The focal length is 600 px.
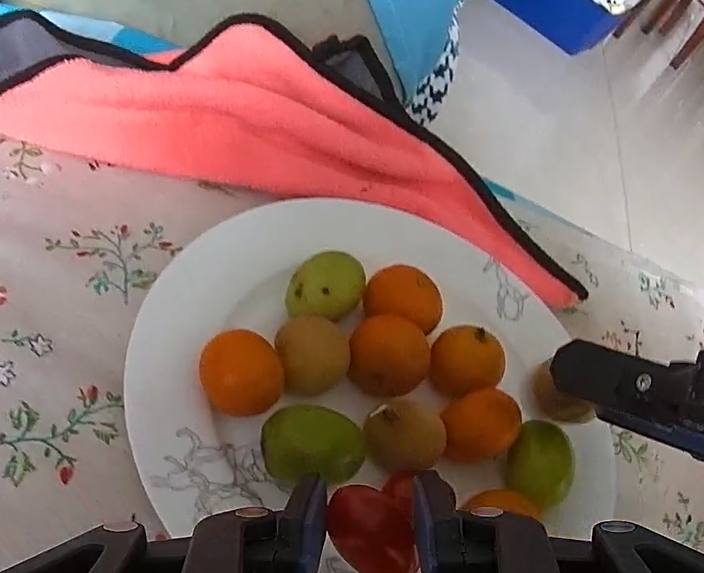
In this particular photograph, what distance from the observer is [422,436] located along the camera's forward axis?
20.2 cm

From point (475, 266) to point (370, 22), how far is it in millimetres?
157

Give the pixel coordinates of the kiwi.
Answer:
(552, 398)

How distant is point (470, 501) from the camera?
0.194m

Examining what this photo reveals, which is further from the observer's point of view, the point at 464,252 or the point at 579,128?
the point at 579,128

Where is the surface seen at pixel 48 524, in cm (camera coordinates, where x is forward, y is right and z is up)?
(16.0, -9.6, -7.2)

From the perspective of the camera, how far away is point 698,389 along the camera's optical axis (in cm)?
12.0

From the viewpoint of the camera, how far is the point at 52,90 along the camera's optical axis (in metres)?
0.237

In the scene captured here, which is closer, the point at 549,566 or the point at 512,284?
the point at 549,566

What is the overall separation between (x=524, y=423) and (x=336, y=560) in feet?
0.302

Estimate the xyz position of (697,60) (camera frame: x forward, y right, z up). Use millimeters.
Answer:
(2399, 1622, 1121)

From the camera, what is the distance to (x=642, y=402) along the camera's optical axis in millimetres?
142

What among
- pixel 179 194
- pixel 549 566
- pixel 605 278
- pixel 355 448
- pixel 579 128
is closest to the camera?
pixel 549 566

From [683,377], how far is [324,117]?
214mm

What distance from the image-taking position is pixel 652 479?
0.868 ft

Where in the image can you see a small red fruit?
(374,544)

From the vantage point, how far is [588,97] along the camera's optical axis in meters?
1.417

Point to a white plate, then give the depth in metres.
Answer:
[179, 350], 0.206 metres

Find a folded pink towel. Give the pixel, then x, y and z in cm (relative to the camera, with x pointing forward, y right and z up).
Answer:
[228, 122], at (27.5, -5.9, 7.8)

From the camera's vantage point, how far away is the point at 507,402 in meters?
0.216

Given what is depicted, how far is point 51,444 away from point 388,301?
13.6cm
